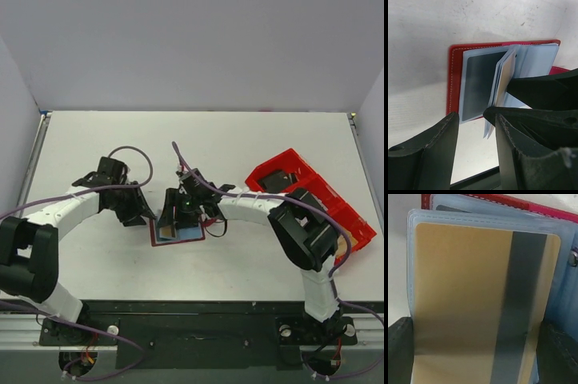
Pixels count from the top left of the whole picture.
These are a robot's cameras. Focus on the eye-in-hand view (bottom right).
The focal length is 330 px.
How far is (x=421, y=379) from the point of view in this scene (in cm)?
15.1

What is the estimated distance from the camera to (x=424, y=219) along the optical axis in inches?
4.66

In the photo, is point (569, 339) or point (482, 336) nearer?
point (569, 339)

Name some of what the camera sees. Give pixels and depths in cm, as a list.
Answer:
- tan card (459, 309): 13.5 cm

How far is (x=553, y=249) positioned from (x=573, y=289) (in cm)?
2.0

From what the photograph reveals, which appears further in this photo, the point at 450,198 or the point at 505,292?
the point at 450,198

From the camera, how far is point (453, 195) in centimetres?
15.3

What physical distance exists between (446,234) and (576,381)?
0.220 feet

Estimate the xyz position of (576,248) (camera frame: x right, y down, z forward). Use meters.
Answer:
(0.036, -0.016, 0.128)

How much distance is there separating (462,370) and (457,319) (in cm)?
2.7

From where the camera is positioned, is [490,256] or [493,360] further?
[493,360]

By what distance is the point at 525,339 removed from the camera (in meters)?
0.143

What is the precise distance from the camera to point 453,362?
0.147 metres

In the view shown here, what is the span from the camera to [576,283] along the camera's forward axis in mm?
130

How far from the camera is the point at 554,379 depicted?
0.363ft

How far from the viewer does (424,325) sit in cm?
13.9

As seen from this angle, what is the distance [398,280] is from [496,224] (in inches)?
4.19

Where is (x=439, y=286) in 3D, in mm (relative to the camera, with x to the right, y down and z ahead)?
(-17, -1, 131)
